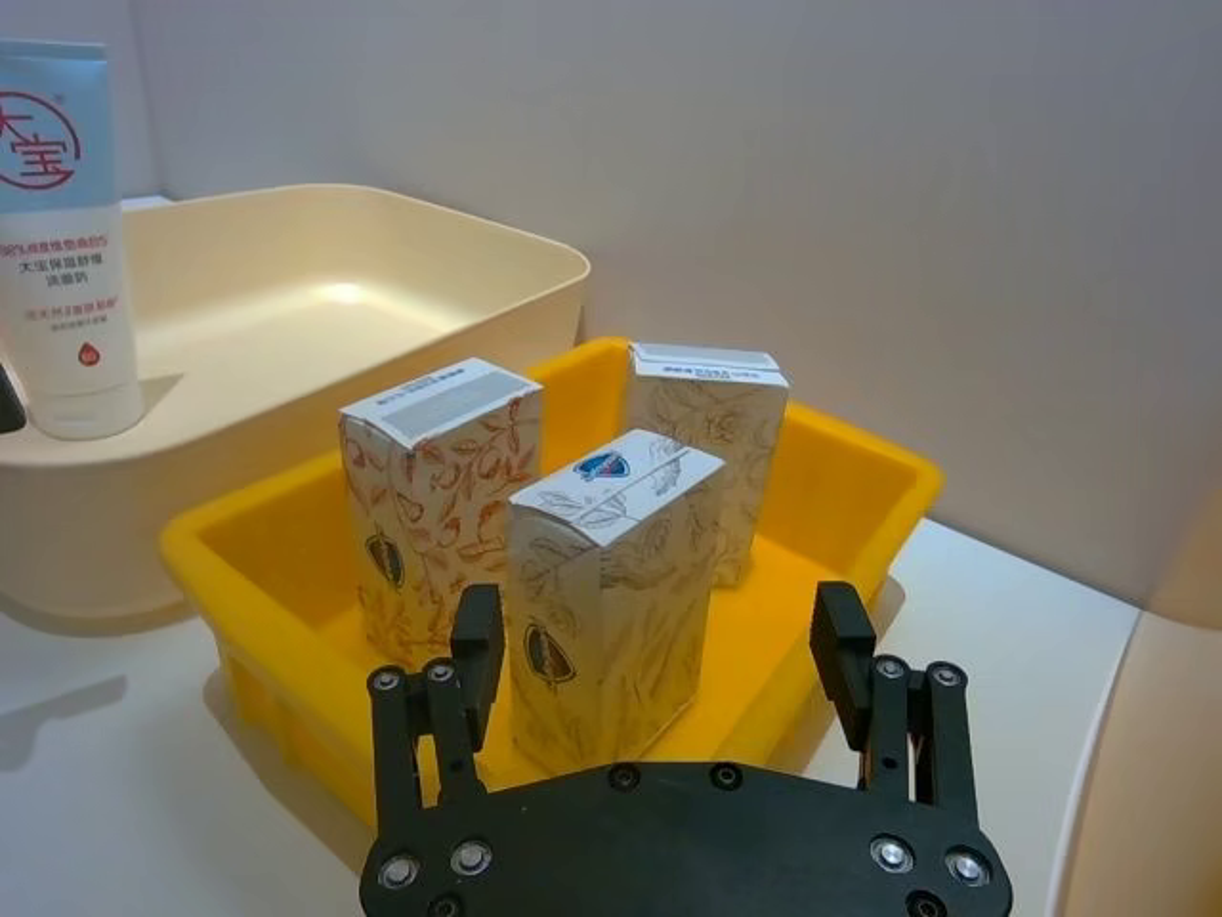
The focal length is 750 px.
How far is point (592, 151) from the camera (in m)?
0.454
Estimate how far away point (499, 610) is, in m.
0.164
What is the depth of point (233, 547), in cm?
23.7
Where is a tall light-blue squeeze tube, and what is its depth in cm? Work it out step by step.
Pixel: (67, 232)
Edge pixels: (37, 41), (78, 440)
Apparent span = sqrt((78 - 37)^2 + (440 - 41)^2) = 401 px
True span: about 17.7 cm
Depth = focal length * true span / apparent span = 750 * 17.7 / 401 = 33.1 cm
